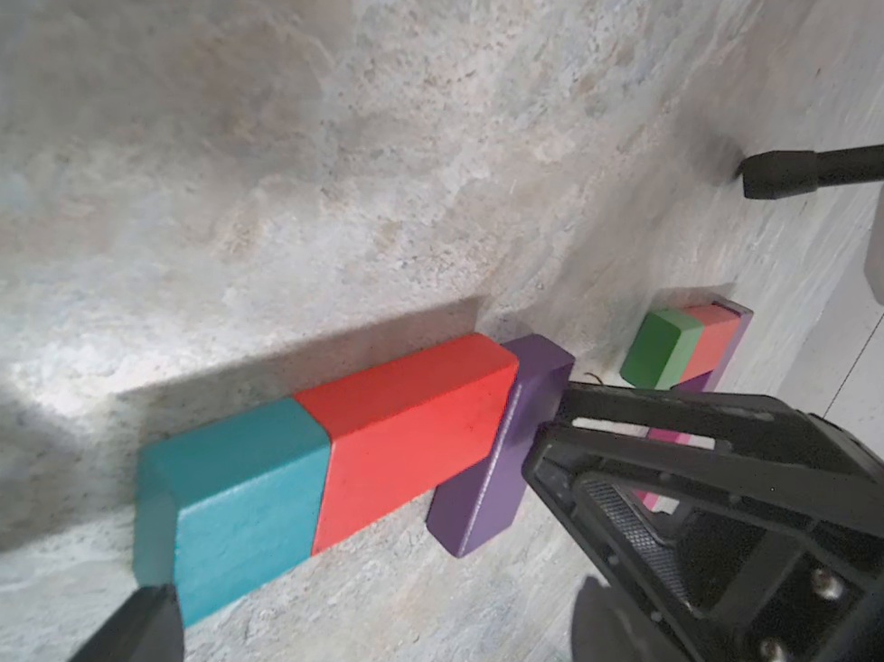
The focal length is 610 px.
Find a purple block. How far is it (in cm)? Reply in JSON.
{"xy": [474, 503], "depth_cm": 17.0}
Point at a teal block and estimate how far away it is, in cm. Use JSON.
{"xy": [227, 507], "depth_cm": 9.7}
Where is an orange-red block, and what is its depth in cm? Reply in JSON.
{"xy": [408, 416], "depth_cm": 12.4}
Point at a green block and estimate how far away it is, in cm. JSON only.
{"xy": [667, 338], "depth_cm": 24.2}
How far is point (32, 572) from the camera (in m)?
0.095
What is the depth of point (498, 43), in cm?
11.7
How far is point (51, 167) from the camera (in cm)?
7.3
